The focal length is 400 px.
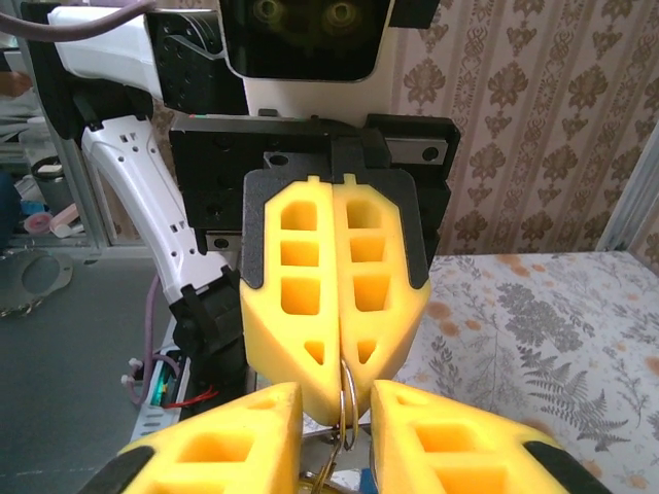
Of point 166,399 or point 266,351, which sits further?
point 166,399

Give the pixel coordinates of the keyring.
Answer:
[349, 399]

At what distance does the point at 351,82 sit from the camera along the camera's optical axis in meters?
0.131

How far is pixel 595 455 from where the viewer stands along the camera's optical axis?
43.7 cm

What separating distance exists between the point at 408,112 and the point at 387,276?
2.021ft

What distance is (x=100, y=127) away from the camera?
15.60 inches

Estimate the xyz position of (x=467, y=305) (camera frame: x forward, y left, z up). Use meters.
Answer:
(0.636, -0.215, -0.093)

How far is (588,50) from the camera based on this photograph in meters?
0.636

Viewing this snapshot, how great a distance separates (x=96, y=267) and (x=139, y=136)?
14.11 inches

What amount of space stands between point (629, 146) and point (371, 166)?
0.831m

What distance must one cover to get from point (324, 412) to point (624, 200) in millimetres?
921

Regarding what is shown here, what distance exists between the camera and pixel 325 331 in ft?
0.324

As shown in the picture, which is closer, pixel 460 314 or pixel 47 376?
pixel 47 376

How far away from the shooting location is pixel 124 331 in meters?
0.560

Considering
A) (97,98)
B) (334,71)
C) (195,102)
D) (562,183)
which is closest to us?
(334,71)

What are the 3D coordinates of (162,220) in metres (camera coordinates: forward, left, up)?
(0.409, 0.174, 0.027)

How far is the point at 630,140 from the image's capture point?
2.397 feet

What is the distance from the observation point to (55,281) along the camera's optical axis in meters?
0.633
